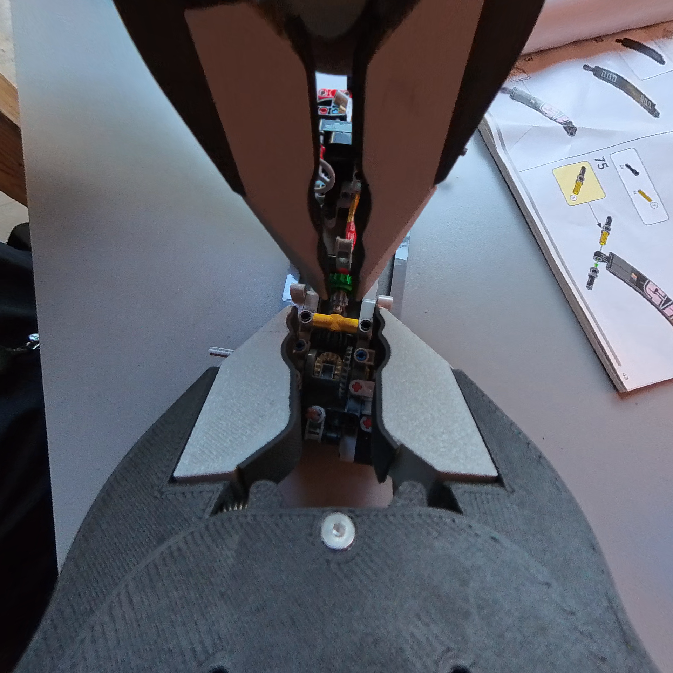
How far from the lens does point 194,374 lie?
6.72 inches

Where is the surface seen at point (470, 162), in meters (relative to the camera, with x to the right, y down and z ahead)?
(0.097, -0.126, 0.205)

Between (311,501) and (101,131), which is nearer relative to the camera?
(311,501)

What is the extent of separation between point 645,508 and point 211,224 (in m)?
0.301

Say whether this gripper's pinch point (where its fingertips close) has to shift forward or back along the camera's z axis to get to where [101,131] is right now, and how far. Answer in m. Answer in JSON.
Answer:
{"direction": "forward", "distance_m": 0.071}

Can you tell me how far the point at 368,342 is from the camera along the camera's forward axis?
0.497ft

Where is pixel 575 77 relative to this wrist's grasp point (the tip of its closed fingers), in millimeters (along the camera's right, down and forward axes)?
(182, -182, 62)

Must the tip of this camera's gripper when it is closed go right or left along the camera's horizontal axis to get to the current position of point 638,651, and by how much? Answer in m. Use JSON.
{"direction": "right", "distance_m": 0.044}

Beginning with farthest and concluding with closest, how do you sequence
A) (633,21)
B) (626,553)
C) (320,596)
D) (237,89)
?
(633,21) → (626,553) → (237,89) → (320,596)

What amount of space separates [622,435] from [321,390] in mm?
166

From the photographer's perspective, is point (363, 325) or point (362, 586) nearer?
point (362, 586)

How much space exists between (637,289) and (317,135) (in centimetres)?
21.2

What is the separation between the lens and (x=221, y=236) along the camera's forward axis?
19.6cm

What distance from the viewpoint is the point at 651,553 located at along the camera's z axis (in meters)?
0.139

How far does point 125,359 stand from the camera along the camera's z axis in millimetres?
174

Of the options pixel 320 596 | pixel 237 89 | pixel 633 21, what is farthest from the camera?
pixel 633 21

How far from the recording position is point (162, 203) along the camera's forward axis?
204 millimetres

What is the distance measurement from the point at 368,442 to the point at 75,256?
230 millimetres

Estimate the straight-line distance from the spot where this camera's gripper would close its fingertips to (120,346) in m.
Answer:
0.138

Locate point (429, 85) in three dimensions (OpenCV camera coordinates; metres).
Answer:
(0.024, -0.063, 0.071)

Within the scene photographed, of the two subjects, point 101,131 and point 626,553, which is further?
point 101,131

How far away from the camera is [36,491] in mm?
188

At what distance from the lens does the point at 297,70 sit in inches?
2.69

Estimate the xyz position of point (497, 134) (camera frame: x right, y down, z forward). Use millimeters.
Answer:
(115, -145, 202)

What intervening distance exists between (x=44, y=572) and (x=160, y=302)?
0.223 meters

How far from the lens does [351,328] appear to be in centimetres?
14.8

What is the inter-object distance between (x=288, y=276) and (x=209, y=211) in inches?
3.20
